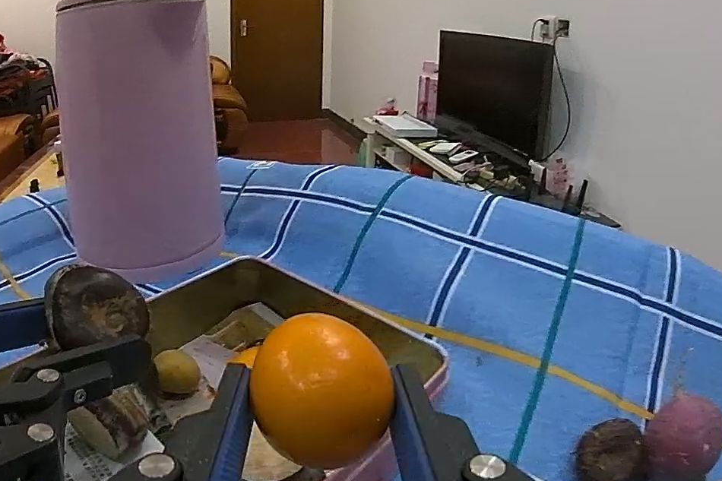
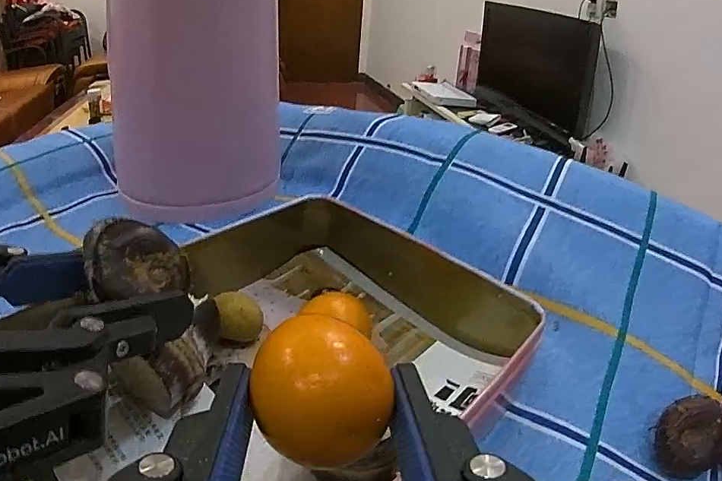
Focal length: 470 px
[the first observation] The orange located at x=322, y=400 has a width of 3 centimeters.
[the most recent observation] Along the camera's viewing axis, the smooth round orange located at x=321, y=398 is 10 centimeters out.
